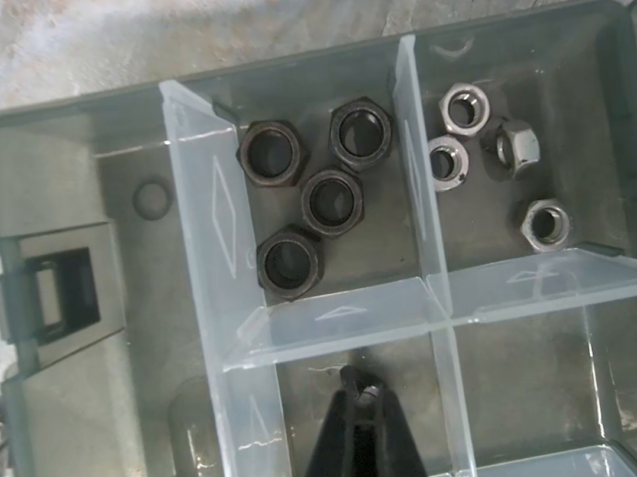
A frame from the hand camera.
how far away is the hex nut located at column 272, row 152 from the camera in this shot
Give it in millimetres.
152mm

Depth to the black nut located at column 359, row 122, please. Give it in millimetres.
152mm

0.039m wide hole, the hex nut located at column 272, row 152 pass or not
yes

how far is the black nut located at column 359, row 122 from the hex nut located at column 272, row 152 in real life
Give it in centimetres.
3cm

